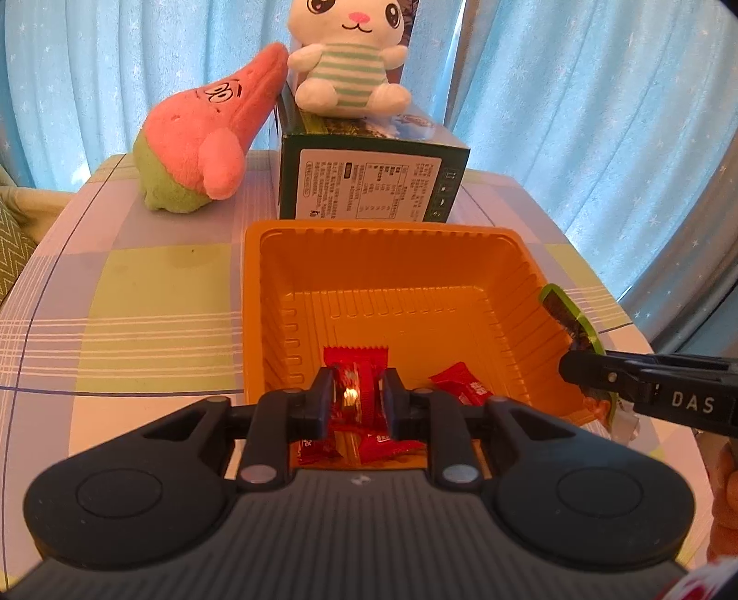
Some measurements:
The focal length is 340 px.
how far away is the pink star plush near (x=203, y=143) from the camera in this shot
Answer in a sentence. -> The distance from the camera to the pink star plush near (x=203, y=143) is 31.7 cm.
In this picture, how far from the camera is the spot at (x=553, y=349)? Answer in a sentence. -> The spot at (x=553, y=349) appears at a camera distance of 27.5 cm.
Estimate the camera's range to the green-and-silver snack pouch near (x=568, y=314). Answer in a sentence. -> The green-and-silver snack pouch near (x=568, y=314) is at a depth of 17.5 cm.
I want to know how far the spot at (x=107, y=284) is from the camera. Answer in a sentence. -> Relative to the camera, the spot at (x=107, y=284) sits at a depth of 28.1 cm.
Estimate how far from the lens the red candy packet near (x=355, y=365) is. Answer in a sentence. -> The red candy packet near (x=355, y=365) has a depth from the camera of 15.0 cm.
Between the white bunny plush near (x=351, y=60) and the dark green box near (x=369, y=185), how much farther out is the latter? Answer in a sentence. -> Subtracting the depth of the white bunny plush near (x=351, y=60) from that of the dark green box near (x=369, y=185) gives 7.3 cm.
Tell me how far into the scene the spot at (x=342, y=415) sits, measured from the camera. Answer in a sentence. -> The camera sees the spot at (x=342, y=415) at a depth of 13.7 cm.
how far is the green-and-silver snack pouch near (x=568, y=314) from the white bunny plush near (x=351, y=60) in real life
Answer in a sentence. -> A string stretched from the white bunny plush near (x=351, y=60) to the green-and-silver snack pouch near (x=568, y=314) would measure 28.4 cm.
